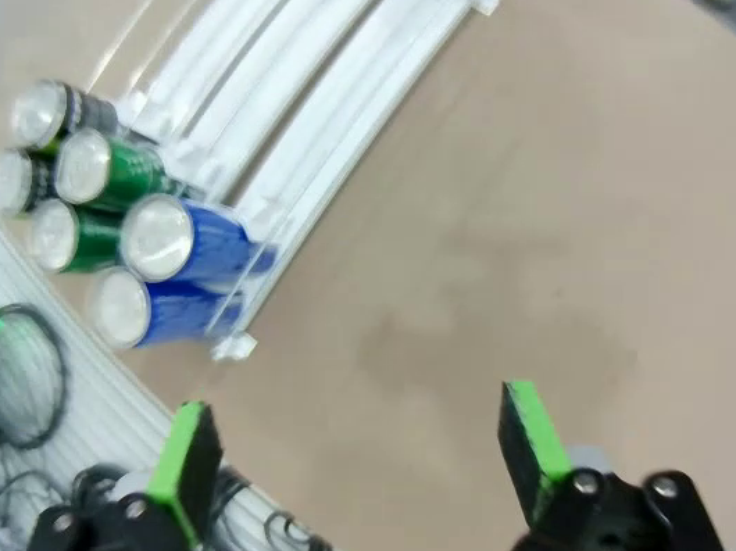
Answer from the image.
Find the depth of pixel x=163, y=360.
Pixel x=163, y=360 sits about 44.1 centimetres away.
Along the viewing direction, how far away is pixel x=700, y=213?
About 34.4 centimetres from the camera.
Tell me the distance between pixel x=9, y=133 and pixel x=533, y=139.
Estimated: 58.8 centimetres.
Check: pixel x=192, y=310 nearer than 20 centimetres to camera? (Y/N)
N
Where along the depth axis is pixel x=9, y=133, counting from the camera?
Looks like 49.3 centimetres.
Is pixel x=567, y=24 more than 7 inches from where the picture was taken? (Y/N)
Y
